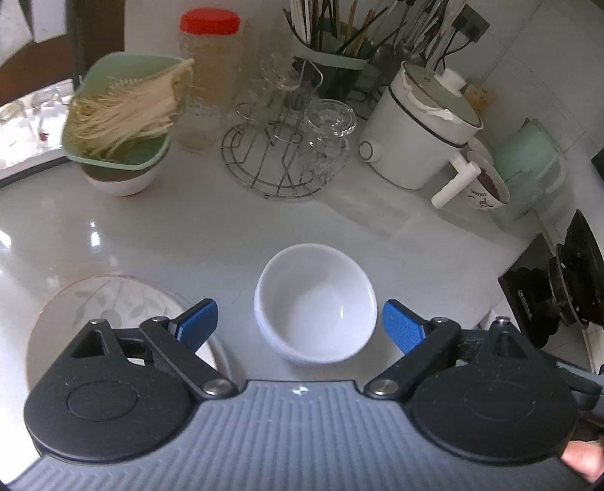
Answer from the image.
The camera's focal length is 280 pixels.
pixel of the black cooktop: (529, 295)
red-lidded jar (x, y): (210, 76)
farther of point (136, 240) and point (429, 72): point (429, 72)
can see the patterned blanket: no
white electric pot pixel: (419, 136)
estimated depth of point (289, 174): 15.9 inches
